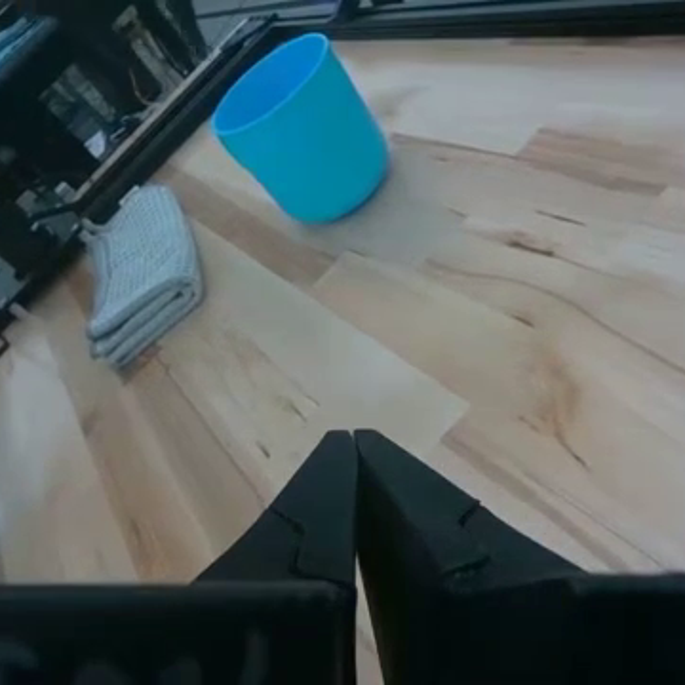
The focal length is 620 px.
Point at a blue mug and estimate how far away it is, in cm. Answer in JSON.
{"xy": [293, 124], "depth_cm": 35.1}
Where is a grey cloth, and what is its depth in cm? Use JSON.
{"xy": [141, 248], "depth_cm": 53.1}
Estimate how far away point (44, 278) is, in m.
0.67
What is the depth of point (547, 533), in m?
0.22
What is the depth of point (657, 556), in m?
0.19
